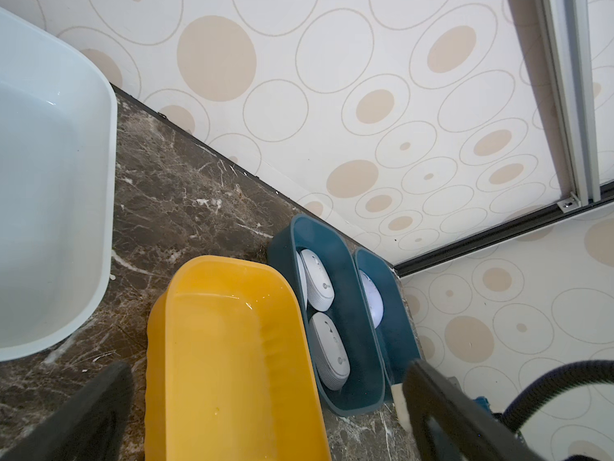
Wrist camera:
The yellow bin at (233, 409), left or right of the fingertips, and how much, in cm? Something like 3.3 centimetres to the left.
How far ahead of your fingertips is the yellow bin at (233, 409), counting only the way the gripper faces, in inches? Close to 4.1 inches.
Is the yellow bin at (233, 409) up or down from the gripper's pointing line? Shift down.
